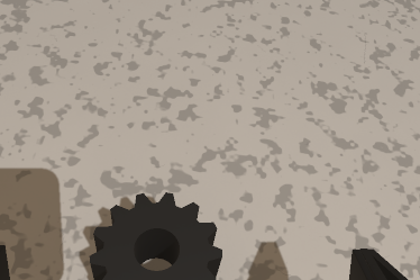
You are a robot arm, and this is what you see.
Input: What's the lateral misalignment of the gear at [149, 242] relative to the jaws? Report lengths in cm.
Output: Left: 1.1 cm
Input: If we only count the gripper's forward direction, how far is the gear at [149, 242] from the fingertips? Report lengths in cm.
Output: 2.8 cm
